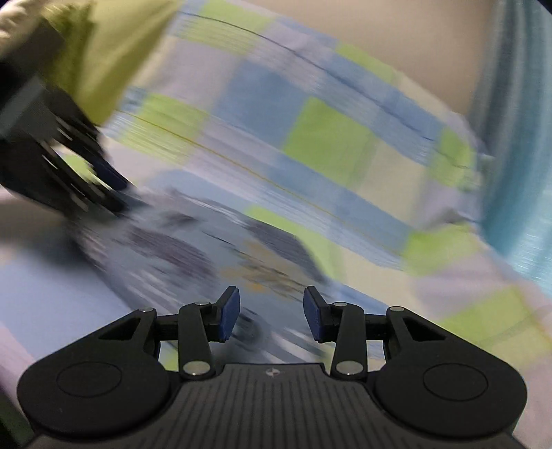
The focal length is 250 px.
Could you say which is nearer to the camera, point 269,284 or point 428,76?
point 269,284

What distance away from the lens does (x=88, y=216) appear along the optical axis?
0.209 meters

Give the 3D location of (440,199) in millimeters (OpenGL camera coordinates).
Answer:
(406, 83, -521)

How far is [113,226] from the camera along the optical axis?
0.222m

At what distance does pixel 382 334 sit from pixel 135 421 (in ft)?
0.277

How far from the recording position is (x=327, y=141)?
1.740 feet

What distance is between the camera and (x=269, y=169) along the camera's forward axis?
1.750 feet

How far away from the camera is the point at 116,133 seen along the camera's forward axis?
0.483 metres

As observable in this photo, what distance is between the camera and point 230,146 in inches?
20.37

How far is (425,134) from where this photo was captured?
520mm

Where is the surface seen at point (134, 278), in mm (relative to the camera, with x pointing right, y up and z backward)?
(-113, -36, -185)

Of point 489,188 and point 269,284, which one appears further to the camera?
point 489,188

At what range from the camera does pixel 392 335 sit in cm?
7.4

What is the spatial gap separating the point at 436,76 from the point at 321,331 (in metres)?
0.996

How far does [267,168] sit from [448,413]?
0.531 meters

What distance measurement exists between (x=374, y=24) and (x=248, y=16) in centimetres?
48.1

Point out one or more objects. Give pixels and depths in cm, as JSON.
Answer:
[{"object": "beige wall", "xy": [396, 41], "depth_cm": 62.1}]

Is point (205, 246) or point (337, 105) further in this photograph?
point (337, 105)
